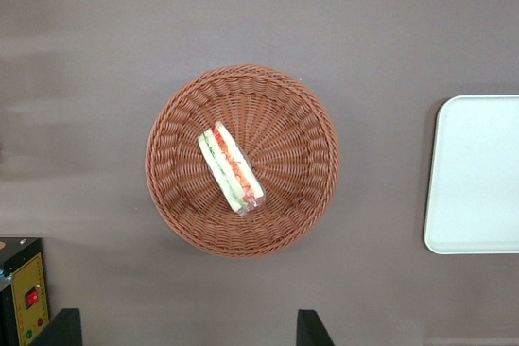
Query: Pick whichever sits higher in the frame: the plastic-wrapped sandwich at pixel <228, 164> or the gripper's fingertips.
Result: The plastic-wrapped sandwich at pixel <228, 164>.
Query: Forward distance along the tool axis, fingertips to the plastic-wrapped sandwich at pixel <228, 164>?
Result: 0.370m.
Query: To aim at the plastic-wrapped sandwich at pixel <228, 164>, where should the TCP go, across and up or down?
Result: 0.027m to the right, 0.040m up.
